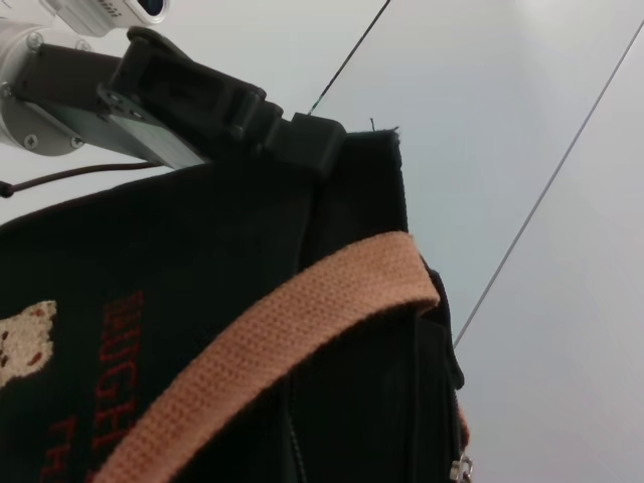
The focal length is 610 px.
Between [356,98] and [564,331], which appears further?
[356,98]

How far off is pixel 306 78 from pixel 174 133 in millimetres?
628

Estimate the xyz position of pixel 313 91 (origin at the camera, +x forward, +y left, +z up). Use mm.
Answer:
(803, 21, 200)

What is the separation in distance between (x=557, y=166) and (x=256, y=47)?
1.251ft

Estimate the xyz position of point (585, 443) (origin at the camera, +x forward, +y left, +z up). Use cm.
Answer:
(47.0, -19.5, -15.3)

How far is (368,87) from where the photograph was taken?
31.18 inches

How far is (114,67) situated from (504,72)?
58.9cm

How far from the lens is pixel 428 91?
2.441 feet

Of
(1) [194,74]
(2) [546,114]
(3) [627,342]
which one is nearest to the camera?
(1) [194,74]

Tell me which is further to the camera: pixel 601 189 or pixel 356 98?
pixel 356 98

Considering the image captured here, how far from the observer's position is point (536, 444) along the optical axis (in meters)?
0.48

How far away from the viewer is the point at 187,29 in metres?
0.70

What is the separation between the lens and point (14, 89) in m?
0.23

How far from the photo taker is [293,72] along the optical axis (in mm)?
782

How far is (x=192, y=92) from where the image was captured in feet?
0.60

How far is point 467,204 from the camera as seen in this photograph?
631 millimetres

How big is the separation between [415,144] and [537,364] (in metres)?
0.30
